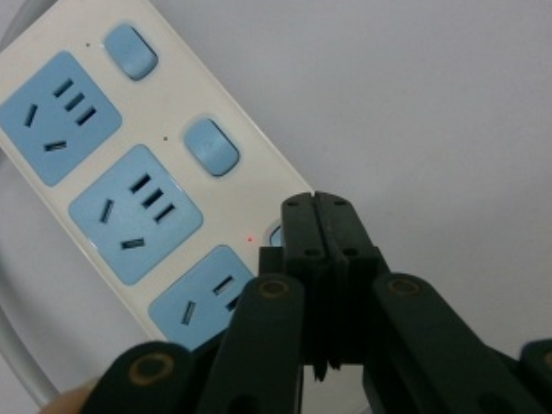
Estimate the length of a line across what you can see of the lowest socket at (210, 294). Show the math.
Actual size ≈ 3.4 cm
Opposite edges: (164, 335), (245, 264)
Size in pixels = √((245 - 164)² + (335 - 264)²) = 108 px
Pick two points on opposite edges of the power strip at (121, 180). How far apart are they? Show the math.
Actual size ≈ 6.8 cm
Opposite edges: (66, 228), (224, 92)
Size in pixels = √((224 - 66)² + (228 - 92)²) = 208 px
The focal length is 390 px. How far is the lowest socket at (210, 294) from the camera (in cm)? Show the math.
Depth = focal length · actual size / size in pixels = 390 · 3.4 / 108 = 12.3 cm
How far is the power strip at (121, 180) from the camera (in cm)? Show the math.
Depth = focal length · actual size / size in pixels = 390 · 6.8 / 208 = 12.8 cm
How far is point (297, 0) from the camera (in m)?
0.152
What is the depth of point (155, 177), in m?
0.124
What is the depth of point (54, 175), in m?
0.127
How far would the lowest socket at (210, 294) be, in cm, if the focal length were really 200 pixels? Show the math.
Depth = focal length · actual size / size in pixels = 200 · 3.4 / 108 = 6.3 cm
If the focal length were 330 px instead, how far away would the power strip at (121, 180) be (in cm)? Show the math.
Depth = focal length · actual size / size in pixels = 330 · 6.8 / 208 = 10.8 cm
